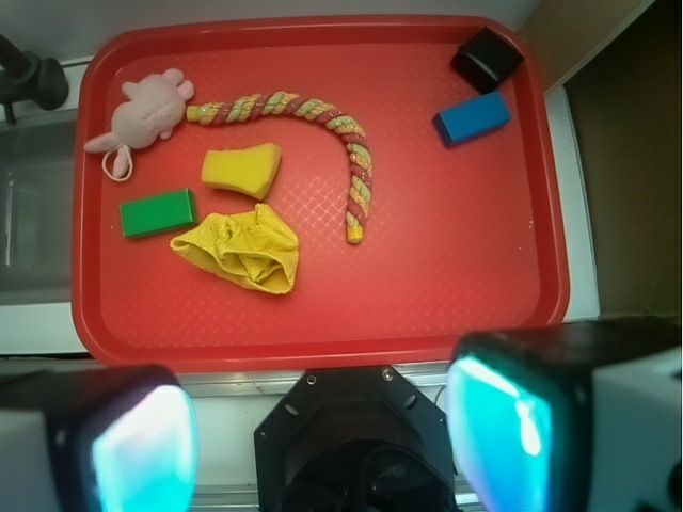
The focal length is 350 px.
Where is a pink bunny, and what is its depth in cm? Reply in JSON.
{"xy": [146, 108], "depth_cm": 27.0}
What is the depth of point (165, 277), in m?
0.291
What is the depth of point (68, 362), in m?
0.283
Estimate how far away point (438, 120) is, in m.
0.300
